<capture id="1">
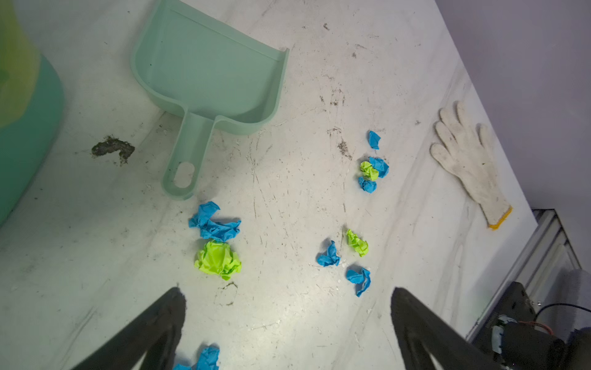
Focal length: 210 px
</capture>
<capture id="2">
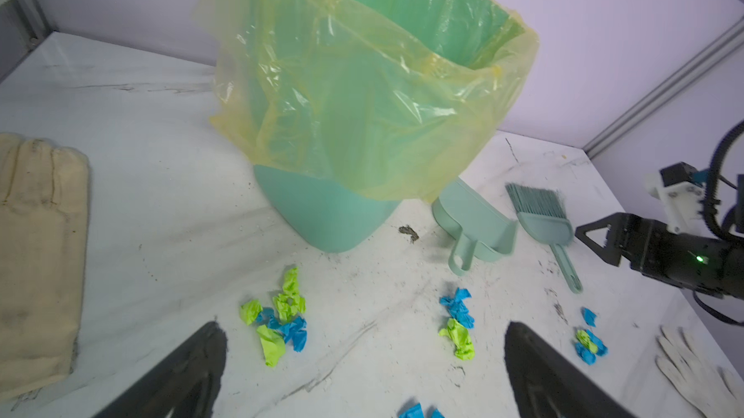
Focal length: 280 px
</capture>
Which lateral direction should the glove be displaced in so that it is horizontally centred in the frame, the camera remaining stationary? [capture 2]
Right
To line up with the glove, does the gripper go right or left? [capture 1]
Right
